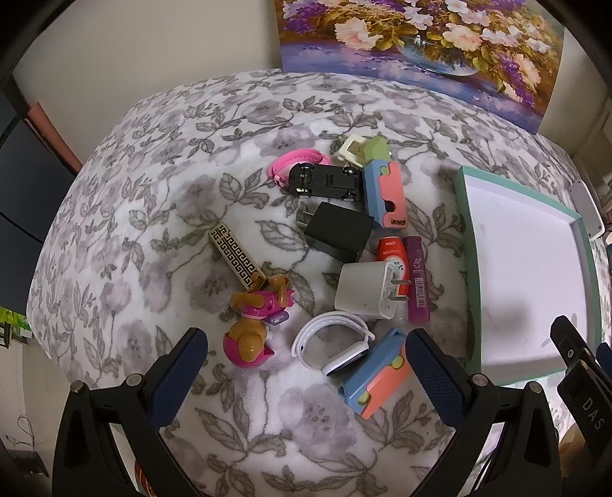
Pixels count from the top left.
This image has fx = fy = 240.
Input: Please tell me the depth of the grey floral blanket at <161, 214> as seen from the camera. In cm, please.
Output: 25.9cm
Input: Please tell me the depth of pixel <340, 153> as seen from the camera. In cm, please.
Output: 23.7cm
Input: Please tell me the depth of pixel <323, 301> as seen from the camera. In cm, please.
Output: 20.4cm
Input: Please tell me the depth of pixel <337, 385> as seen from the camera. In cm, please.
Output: 17.5cm
